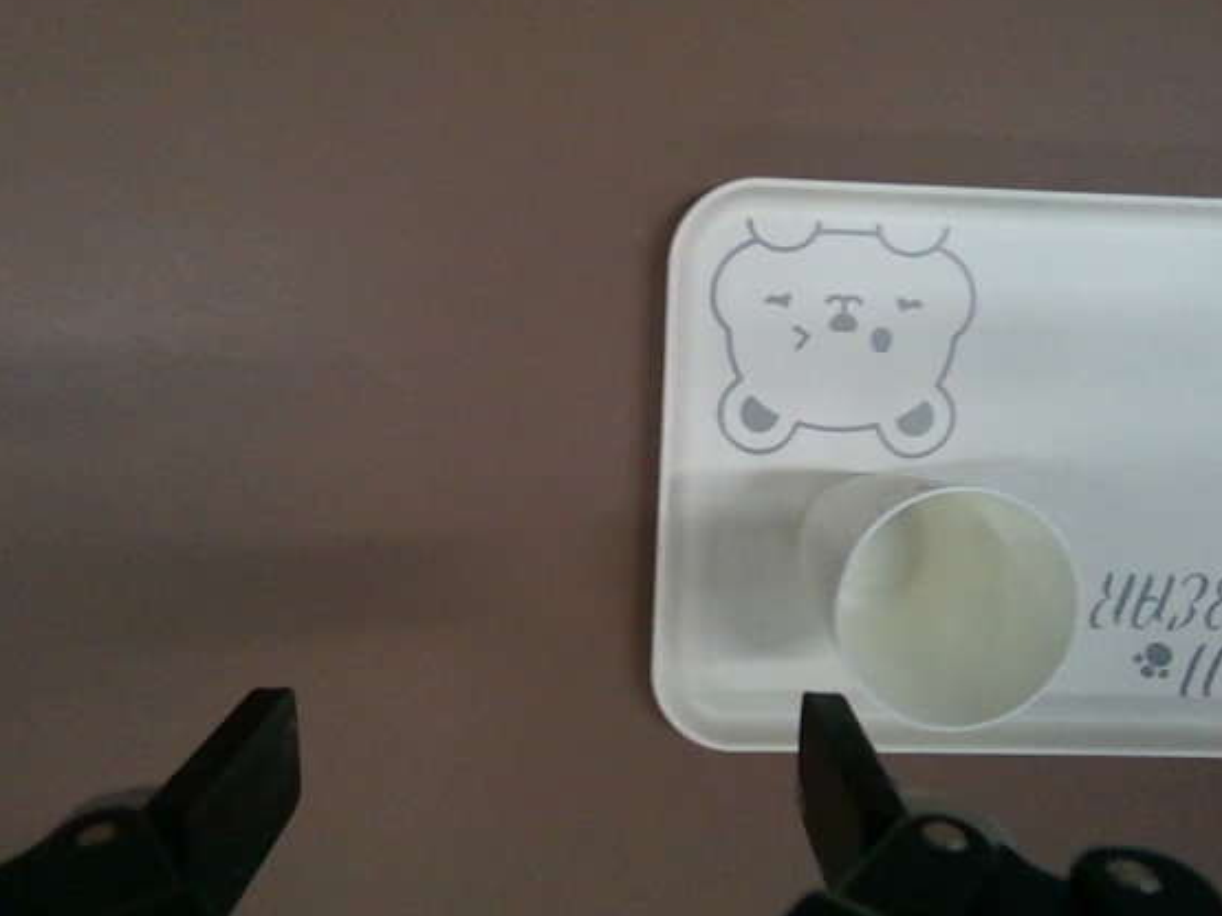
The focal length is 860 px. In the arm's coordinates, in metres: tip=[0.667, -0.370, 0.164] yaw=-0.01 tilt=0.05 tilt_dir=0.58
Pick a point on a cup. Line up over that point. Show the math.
Cup: pixel (943, 582)
Spot straight below the gripper: (559, 545)
Gap right in the picture ≈ 0.151 m
Gap up in the picture ≈ -0.017 m
Picture right, in the arm's axes = (cos(yaw), sin(yaw)) = (cos(-0.01), sin(-0.01)) = (1.000, -0.010)
Picture up, in the arm's axes = (-sin(yaw), cos(yaw)) = (0.010, 1.000)
Move = gap right × picture right + gap up × picture up = 0.151 × (1.000, -0.010) + (-0.017) × (0.010, 1.000) = (0.151, -0.019) m
Target = tip + move = (0.667, -0.370) + (0.151, -0.019) = (0.818, -0.389) m
Length of the move = √(0.151² + (-0.019)²) = 0.152 m
Lined up before the move (within 0.02 m)? 0.152 ≥ 0.02, so no
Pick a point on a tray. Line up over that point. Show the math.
Tray: pixel (1082, 355)
Spot straight below the gripper: (559, 545)
Gap right in the picture ≈ 0.208 m
Gap up in the picture ≈ 0.071 m
Picture right, in the arm's axes = (cos(yaw), sin(yaw)) = (cos(-0.01), sin(-0.01)) = (1.000, -0.010)
Picture up, in the arm's axes = (-sin(yaw), cos(yaw)) = (0.010, 1.000)
Move = gap right × picture right + gap up × picture up = 0.208 × (1.000, -0.010) + 0.071 × (0.010, 1.000) = (0.209, 0.069) m
Target = tip + move = (0.667, -0.370) + (0.209, 0.069) = (0.876, -0.301) m
Length of the move = √(0.209² + 0.069²) = 0.220 m
Lined up before the move (within 0.02 m)? 0.220 ≥ 0.02, so no
